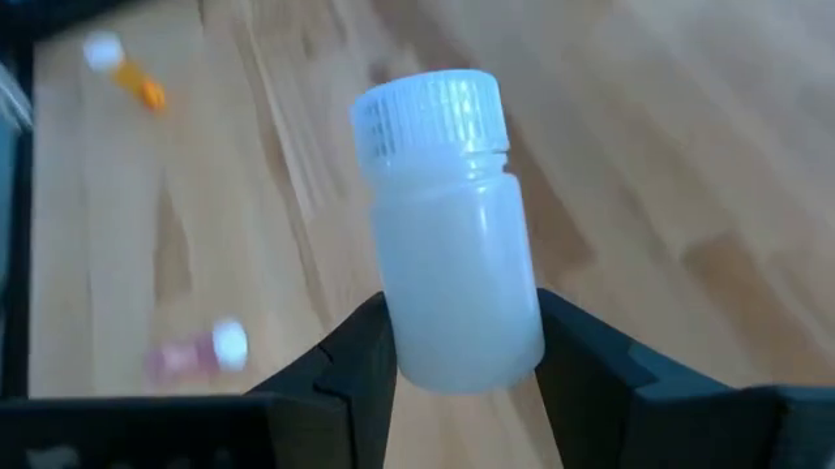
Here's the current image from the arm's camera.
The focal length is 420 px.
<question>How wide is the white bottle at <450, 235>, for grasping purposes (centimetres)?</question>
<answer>3.2 centimetres.</answer>
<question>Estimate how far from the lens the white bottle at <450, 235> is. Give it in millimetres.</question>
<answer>82 millimetres.</answer>
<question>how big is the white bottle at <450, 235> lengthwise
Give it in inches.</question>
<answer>2.5 inches.</answer>
